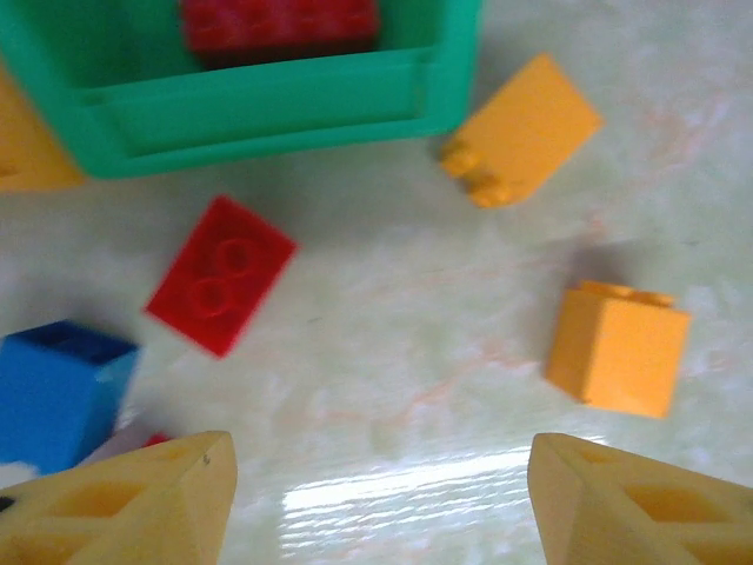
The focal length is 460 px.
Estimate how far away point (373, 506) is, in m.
0.189
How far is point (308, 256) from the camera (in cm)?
18.0
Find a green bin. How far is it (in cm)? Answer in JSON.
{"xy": [272, 106], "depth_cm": 13.6}
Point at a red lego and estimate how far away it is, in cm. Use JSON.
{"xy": [221, 274], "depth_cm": 15.9}
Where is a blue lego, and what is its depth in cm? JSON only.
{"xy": [59, 390], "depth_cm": 14.7}
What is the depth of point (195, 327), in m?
0.157
